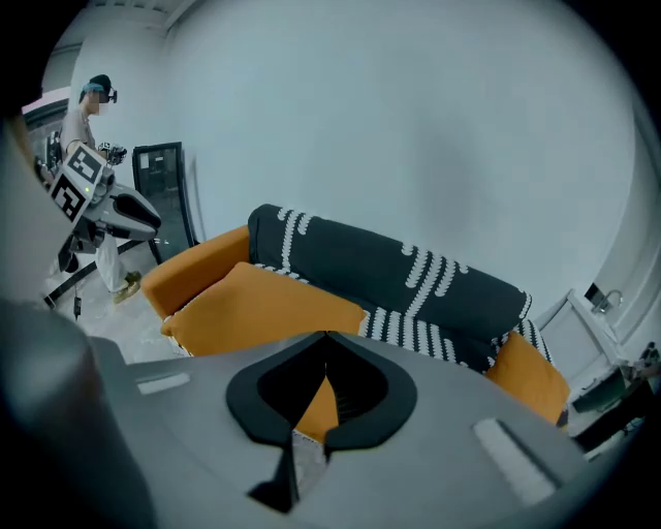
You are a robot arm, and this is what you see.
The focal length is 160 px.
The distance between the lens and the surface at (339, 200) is 669 mm.
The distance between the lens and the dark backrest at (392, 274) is 632 mm.
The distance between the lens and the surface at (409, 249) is 604 mm.
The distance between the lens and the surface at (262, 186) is 775 mm.
